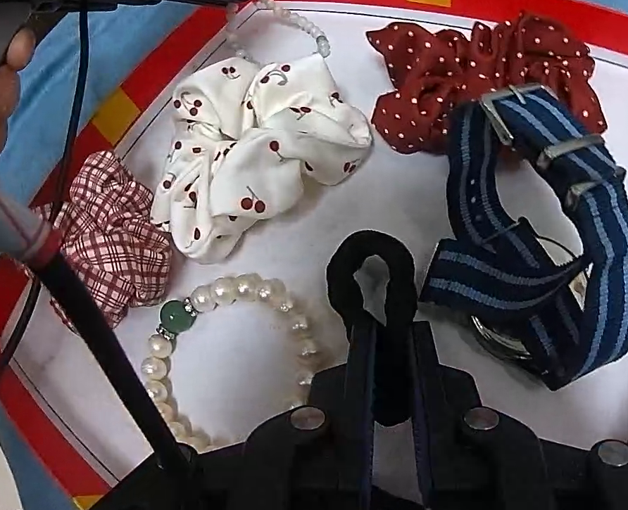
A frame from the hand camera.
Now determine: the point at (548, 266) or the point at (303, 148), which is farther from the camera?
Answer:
the point at (303, 148)
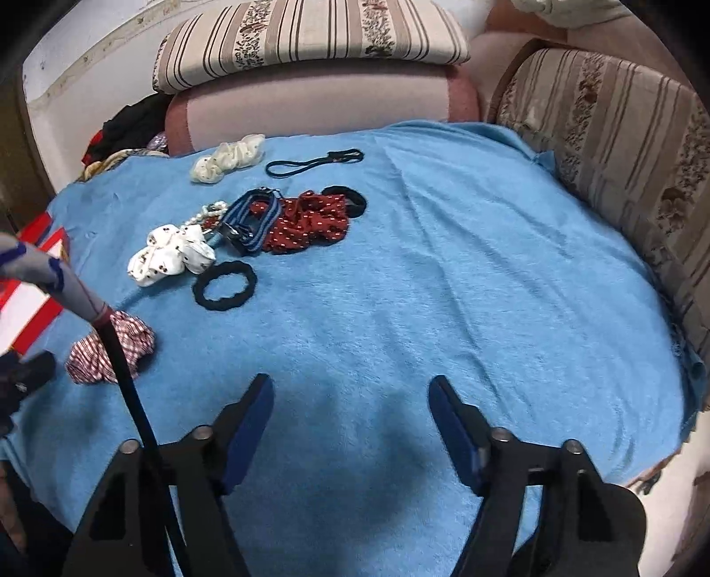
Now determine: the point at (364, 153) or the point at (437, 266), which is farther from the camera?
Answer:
the point at (364, 153)
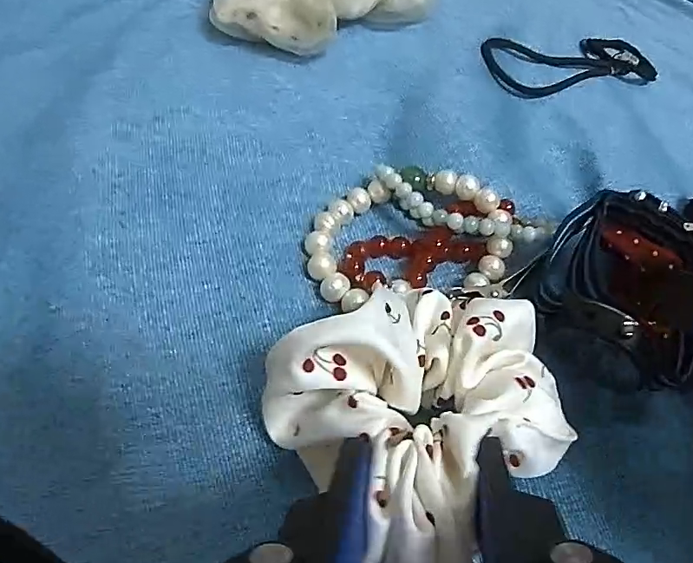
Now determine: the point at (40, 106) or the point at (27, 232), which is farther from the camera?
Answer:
the point at (40, 106)
